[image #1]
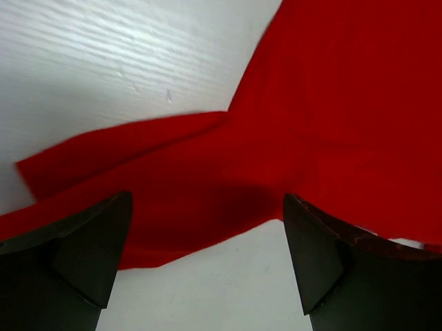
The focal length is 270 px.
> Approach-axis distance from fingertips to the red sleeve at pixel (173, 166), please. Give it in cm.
3.7cm
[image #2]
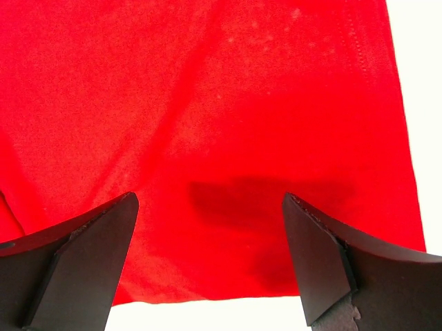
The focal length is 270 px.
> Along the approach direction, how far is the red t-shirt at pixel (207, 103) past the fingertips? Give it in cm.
6.1cm
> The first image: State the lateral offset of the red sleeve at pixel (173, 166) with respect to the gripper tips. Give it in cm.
left 2.4cm
